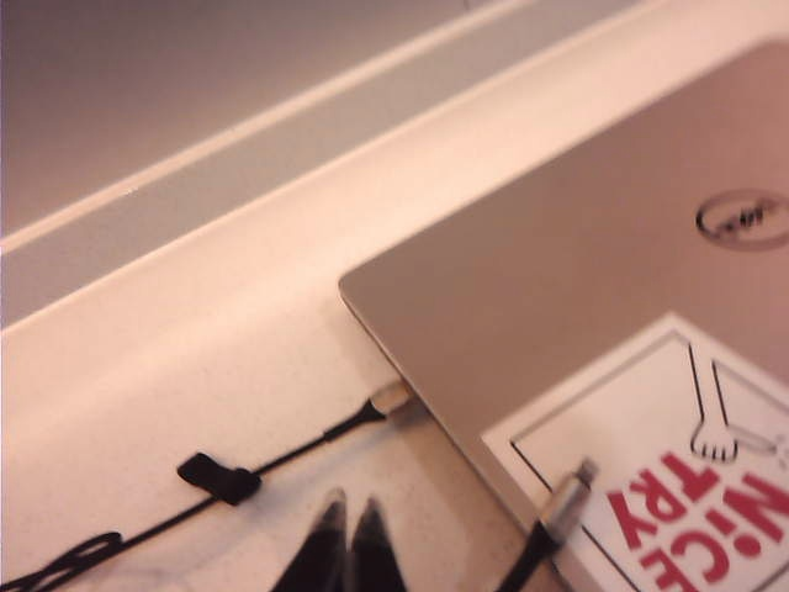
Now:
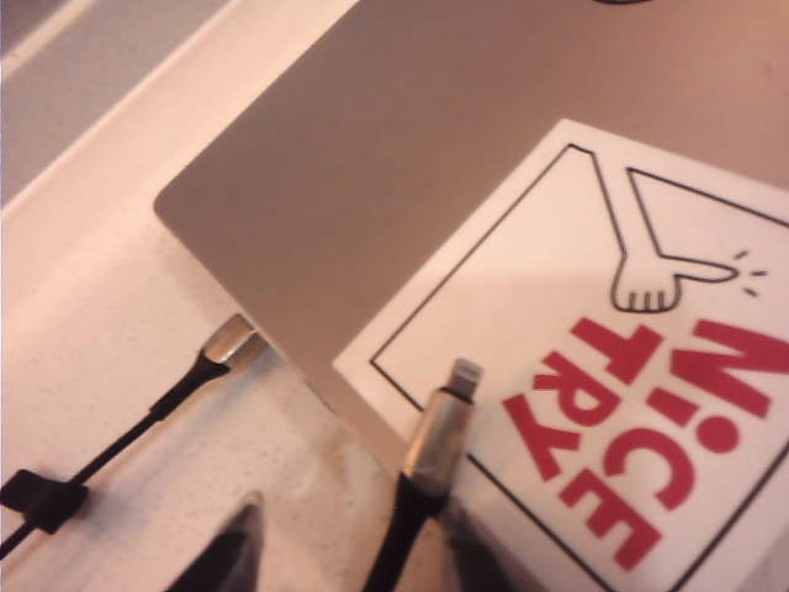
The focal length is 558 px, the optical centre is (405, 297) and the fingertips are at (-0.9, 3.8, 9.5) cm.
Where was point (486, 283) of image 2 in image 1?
[603, 411]
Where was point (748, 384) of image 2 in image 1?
[772, 520]
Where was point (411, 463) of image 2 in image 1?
[546, 518]
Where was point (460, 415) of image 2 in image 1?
[582, 495]
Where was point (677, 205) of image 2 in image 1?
[743, 395]
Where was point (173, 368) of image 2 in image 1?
[329, 405]
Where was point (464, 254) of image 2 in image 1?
[587, 387]
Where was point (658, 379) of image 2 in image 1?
[714, 503]
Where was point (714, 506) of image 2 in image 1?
[737, 588]
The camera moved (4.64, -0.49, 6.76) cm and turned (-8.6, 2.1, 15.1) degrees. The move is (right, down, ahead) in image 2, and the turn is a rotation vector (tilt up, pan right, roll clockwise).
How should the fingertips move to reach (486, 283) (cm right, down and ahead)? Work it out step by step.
Match in image 1: (603, 411)
Lens distortion: small
With the camera's turn undone = (603, 411) rotated by (8.6, -2.1, -15.1) degrees = (590, 275)
Parallax in x = 590 - 486 = 104 px
Pixels from centre = 590 - 405 = 185 px
Depth = (focal length × move right - pixels from centre × move ahead) / parallax = (558 × 4.64 - 185 × 6.76) / 104 = (2589.12 - 1250.6) / 104 = 1338.52 / 104 = 12.9 cm
Right of the camera = (x - centre x) × depth / focal length = (486 - 405) × 12.9 / 558 = 1.9 cm
Down from the camera = (y - centre y) × depth / focal length = (283 - 297) × 12.9 / 558 = -0.3 cm
Offset = (right, down, depth) - fingertips = (1.9, -0.3, 12.9) - (-0.9, 3.8, 9.5) = (2.8, -4.1, 3.4) cm
Between the fingers? no
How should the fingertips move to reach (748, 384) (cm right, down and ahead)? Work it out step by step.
Match in image 1: (772, 520)
Lens distortion: small
With the camera's turn undone = (772, 520) rotated by (8.6, -2.1, -15.1) degrees = (764, 332)
Parallax in y = 332 - 384 = -52 px
Pixels from centre = 332 - 297 = 35 px
Depth = (focal length × move down - pixels from centre × move ahead) / parallax = (558 × (-0.49) - 35 × 6.76) / (-52) = (-273.42 - 236.6) / (-52) = -510.02 / (-52) = 9.8 cm
Right of the camera = (x - centre x) × depth / focal length = (748 - 405) × 9.8 / 558 = 6.0 cm
Down from the camera = (y - centre y) × depth / focal length = (384 - 297) × 9.8 / 558 = 1.5 cm
Offset = (right, down, depth) - fingertips = (6.0, 1.5, 9.8) - (-0.9, 3.8, 9.5) = (6.9, -2.3, 0.3) cm
Between the fingers? no
